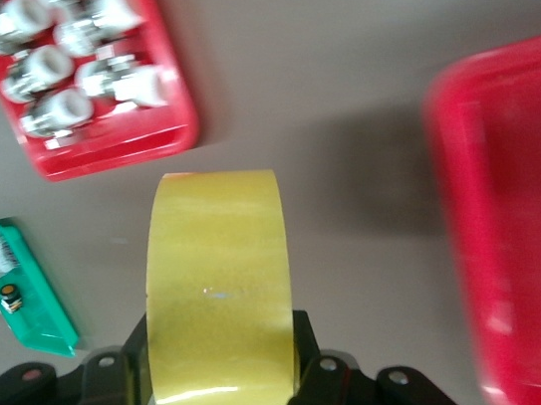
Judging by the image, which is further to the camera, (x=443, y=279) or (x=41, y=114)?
(x=41, y=114)

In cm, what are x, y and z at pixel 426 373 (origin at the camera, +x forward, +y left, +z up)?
(42.5, -16.8, -18.4)

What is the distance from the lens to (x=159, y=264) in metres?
0.139

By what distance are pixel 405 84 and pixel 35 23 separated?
0.408m

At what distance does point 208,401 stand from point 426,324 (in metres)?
0.318

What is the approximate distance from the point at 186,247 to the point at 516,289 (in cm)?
31.4

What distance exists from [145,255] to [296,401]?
518 millimetres

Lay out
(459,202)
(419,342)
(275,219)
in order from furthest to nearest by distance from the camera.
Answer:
(419,342) → (459,202) → (275,219)

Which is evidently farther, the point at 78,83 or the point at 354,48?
the point at 78,83

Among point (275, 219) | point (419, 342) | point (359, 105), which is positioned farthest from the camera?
point (419, 342)

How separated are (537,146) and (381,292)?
19.7 cm

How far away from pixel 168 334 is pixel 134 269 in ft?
1.667

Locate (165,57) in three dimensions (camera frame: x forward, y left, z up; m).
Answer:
(0.363, 0.101, 0.141)

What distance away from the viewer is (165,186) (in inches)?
6.37

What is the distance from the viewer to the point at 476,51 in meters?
0.274

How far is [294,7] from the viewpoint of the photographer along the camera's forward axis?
12.48 inches

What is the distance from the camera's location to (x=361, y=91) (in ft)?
1.060

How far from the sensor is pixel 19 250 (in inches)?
28.91

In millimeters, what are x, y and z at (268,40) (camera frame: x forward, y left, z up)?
(340, 2, 145)

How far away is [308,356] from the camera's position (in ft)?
0.414

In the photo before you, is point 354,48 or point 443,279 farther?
point 443,279

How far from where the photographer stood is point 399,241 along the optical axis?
369 millimetres

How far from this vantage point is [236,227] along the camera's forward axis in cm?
14.8
